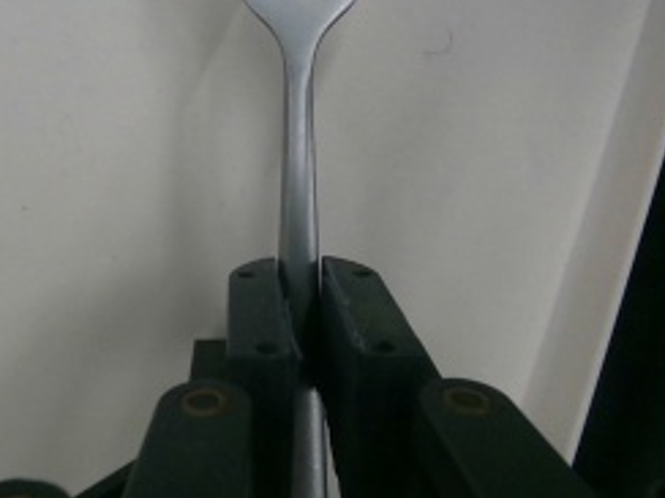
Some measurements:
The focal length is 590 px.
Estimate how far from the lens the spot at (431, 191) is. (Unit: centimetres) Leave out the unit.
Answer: 15.5
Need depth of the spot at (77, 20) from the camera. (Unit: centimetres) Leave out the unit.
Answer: 11.4
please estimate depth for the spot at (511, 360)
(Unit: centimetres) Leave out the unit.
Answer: 16.2
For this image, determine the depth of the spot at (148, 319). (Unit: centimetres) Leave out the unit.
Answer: 11.6
